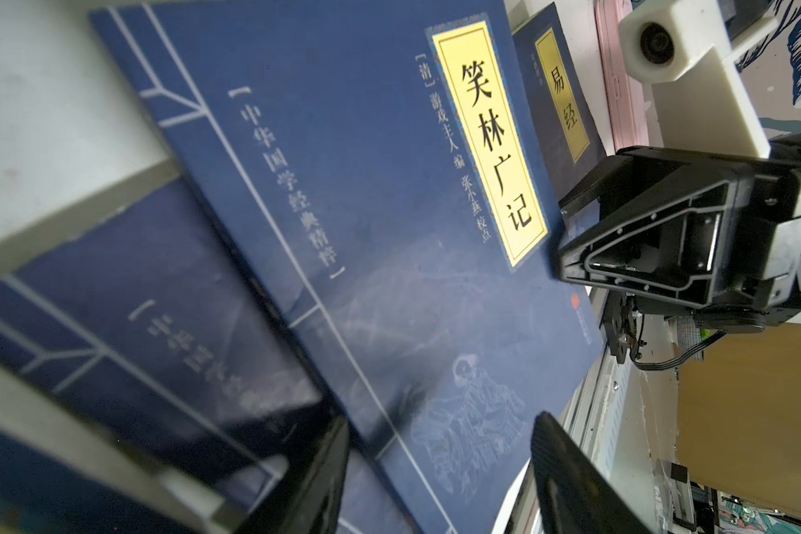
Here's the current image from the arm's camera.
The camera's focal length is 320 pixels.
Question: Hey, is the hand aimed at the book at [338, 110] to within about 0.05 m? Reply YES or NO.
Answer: NO

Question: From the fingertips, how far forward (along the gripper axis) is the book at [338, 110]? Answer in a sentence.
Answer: The approach depth from the fingertips to the book at [338, 110] is about 0.04 m.

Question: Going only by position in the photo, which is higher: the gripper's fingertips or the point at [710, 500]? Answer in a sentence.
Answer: In the photo, the gripper's fingertips appear higher than the point at [710, 500].

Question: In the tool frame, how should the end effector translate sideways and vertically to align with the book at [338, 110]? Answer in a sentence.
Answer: Aligning the claw with the book at [338, 110] in the gripper's own frame takes 0.03 m left and 0.08 m up.

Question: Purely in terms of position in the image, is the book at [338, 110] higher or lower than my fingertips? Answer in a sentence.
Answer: In the image, the book at [338, 110] appears higher than the fingertips.

